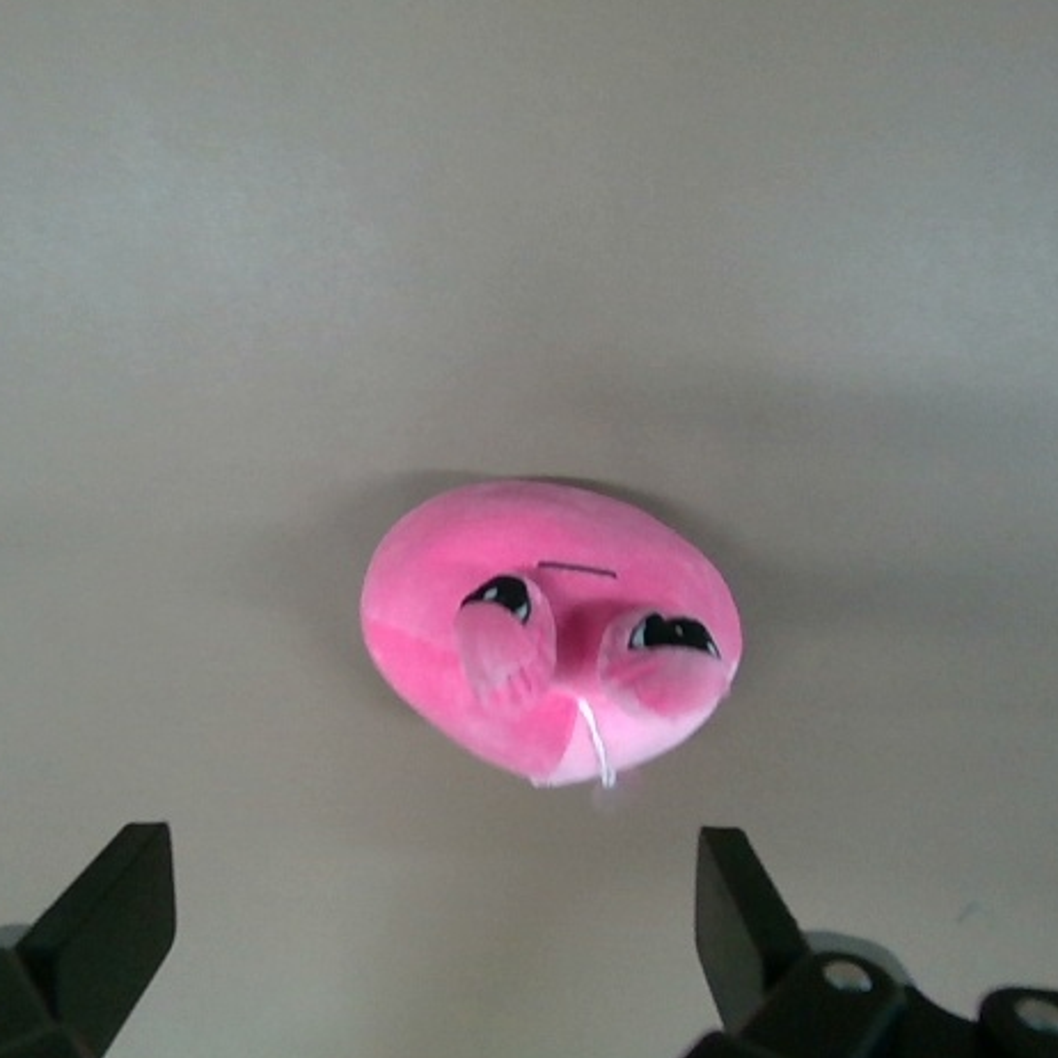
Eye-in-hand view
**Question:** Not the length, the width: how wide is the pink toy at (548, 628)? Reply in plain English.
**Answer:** 17.7 cm or so.

